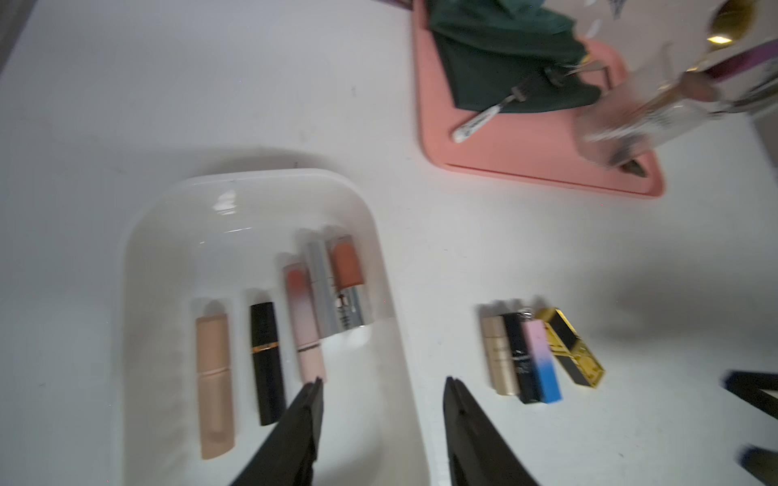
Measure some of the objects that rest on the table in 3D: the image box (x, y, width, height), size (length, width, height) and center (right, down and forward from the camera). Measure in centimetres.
1. black and gold tube: [536, 308, 69, 80], [8.0, 2.6, 2.4], [17.9, 9.9, 28.4] cm

